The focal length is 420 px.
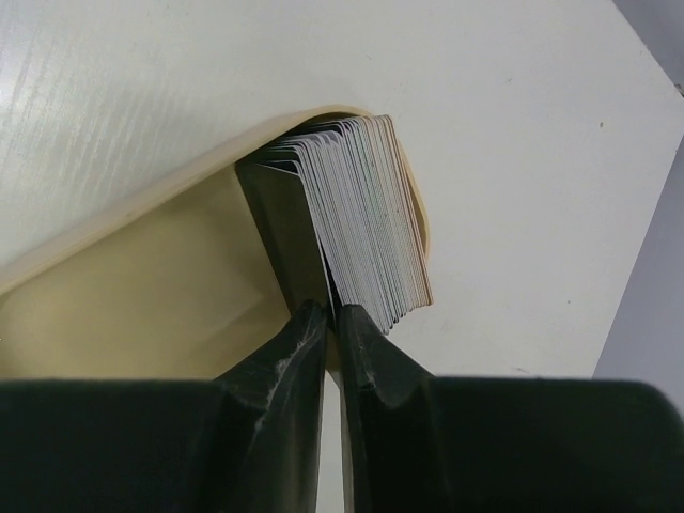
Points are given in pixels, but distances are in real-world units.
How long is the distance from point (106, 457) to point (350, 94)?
202 mm

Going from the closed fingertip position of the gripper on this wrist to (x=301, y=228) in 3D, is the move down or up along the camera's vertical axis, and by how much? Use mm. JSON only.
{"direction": "up", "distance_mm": 27}

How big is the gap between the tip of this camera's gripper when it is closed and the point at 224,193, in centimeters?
6.9

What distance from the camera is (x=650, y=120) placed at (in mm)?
367

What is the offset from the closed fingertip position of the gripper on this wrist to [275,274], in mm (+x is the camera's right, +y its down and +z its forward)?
(-26, -9, 41)

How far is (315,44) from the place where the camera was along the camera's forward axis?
192 mm

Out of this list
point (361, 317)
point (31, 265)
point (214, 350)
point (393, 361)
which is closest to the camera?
point (393, 361)

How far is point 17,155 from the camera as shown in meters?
0.15

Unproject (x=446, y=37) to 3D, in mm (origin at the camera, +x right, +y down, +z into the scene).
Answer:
(59, -119, 230)

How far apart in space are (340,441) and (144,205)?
182 mm

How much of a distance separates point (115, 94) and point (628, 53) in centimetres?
37.0

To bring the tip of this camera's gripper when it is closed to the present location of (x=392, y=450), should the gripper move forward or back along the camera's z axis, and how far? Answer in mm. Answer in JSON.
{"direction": "back", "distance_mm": 110}

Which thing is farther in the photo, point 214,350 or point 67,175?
point 214,350

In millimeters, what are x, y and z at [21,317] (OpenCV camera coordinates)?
(-114, 23, 148)

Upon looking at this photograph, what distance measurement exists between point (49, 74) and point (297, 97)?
0.10 metres

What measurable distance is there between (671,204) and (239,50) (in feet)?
1.51

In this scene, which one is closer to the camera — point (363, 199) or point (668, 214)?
point (363, 199)

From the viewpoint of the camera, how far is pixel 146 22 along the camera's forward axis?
0.515 ft

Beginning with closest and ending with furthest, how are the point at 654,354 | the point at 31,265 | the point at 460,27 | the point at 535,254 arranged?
the point at 31,265 → the point at 460,27 → the point at 535,254 → the point at 654,354

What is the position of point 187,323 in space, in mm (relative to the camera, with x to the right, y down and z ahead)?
(-65, 30, 179)

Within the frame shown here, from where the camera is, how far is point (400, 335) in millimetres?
263

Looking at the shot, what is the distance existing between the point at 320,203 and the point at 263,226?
0.150 feet

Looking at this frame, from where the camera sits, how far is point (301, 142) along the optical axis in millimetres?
136

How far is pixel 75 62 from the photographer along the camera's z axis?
14.8 centimetres

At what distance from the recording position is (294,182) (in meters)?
0.14

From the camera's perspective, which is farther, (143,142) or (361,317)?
(143,142)

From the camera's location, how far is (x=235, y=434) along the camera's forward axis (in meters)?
0.04
